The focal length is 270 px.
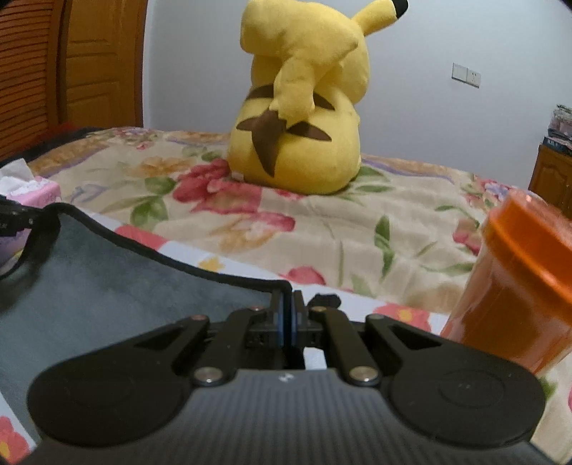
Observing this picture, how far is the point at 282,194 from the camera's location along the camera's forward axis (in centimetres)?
39.2

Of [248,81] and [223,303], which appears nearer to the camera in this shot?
[223,303]

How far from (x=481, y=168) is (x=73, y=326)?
1641mm

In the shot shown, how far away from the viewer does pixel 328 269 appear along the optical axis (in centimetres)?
27.2

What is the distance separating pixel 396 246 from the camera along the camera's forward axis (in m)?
0.318

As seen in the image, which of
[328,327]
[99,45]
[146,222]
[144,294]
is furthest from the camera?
[99,45]

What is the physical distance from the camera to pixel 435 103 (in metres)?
1.069

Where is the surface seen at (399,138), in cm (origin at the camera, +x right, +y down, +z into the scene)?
(57.7, -49.9, 122.1)

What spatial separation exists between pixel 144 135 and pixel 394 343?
0.840 meters

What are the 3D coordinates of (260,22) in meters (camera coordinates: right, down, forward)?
(-0.042, -0.316, 0.299)

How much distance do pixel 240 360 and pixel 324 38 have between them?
1.257 ft

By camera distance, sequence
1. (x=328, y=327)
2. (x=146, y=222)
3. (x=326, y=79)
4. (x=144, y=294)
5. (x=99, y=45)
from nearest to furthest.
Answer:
1. (x=328, y=327)
2. (x=144, y=294)
3. (x=146, y=222)
4. (x=326, y=79)
5. (x=99, y=45)

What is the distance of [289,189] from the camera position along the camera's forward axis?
410mm

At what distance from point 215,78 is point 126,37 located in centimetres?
70.5

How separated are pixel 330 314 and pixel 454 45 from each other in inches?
59.03

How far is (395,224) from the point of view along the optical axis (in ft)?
1.170

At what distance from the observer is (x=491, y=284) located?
79 millimetres

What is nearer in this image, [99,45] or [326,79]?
[326,79]

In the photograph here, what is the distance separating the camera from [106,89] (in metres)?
1.117

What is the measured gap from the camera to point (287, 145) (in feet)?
1.215

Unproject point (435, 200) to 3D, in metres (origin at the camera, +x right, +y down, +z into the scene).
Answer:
(0.287, -0.068, 0.455)
